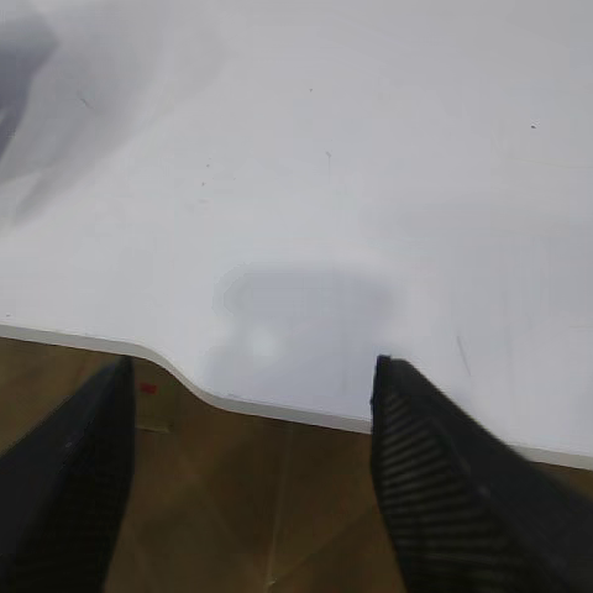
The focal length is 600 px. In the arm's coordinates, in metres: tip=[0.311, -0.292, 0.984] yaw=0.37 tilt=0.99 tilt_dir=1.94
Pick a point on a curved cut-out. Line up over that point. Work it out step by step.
Curved cut-out: at (203, 389)
Where the gripper would land: (245, 553)
Error right in the picture ~ -0.023 m
Error up in the picture ~ 0.085 m
Picture right, in the arm's axes = (cos(yaw), sin(yaw)) = (cos(0.37), sin(0.37)) = (0.932, 0.362)
Picture up, in the arm's axes = (-sin(yaw), cos(yaw)) = (-0.362, 0.932)
Move = error right * picture right + error up * picture up = -0.023 * (0.932, 0.362) + 0.085 * (-0.362, 0.932) = (-0.052, 0.071) m
Goal = tip + move = (0.311, -0.292) + (-0.052, 0.071) = (0.259, -0.221) m
Length of the move = sqrt((-0.052)**2 + 0.071**2) = 0.088 m
Lined up already (within 0.02 m)? 0.088 >= 0.02, so no
